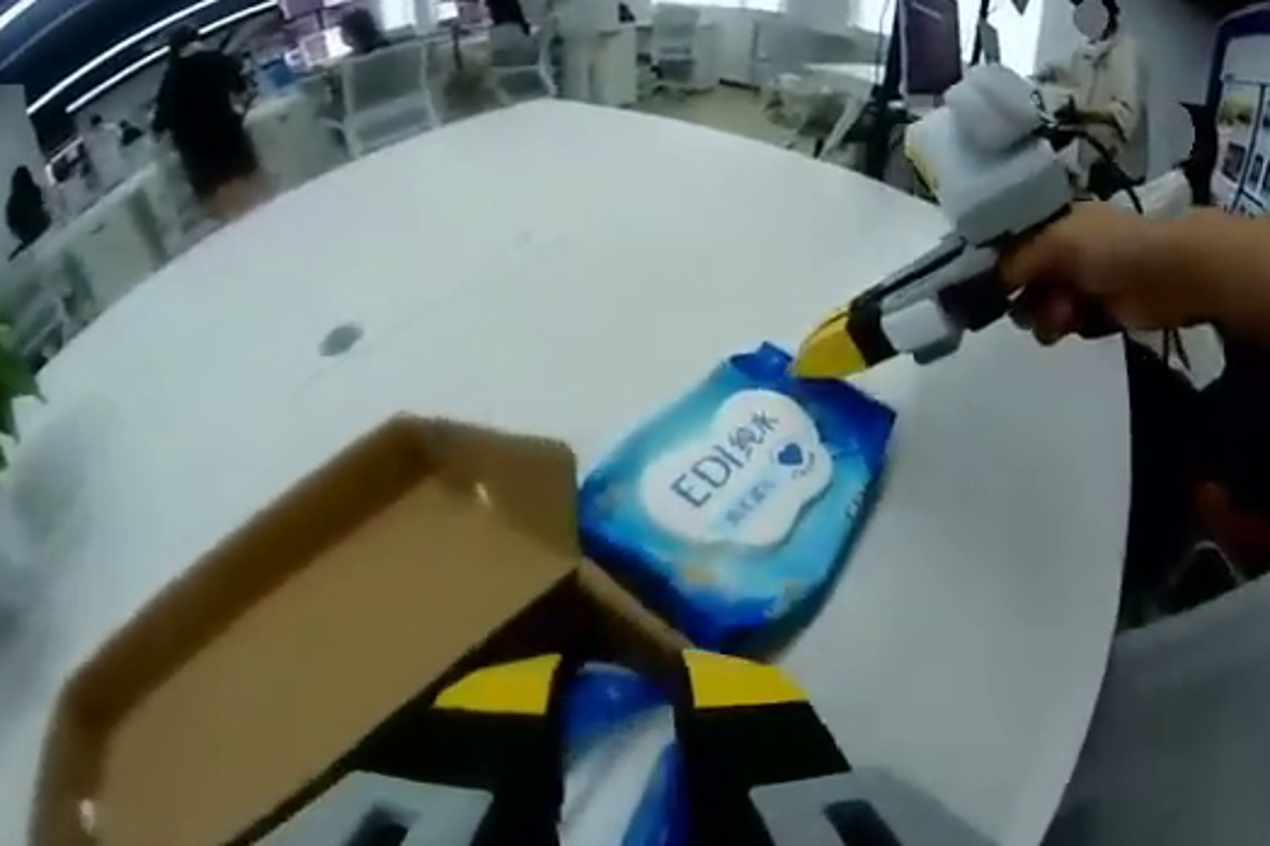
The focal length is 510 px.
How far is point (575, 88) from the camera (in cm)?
298.7
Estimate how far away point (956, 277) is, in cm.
19.3
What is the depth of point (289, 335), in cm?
39.8
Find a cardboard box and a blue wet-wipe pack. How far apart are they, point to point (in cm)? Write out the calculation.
Cardboard box: pixel (422, 561), depth: about 23.7 cm
Blue wet-wipe pack: pixel (725, 512), depth: about 22.8 cm
Difference across the image: about 15.0 cm
Depth difference = 23.7 - 22.8 = 0.9 cm
Total distance = sqrt(difference across the image^2 + depth difference^2) = sqrt(15.0^2 + 0.9^2) = 15.0 cm
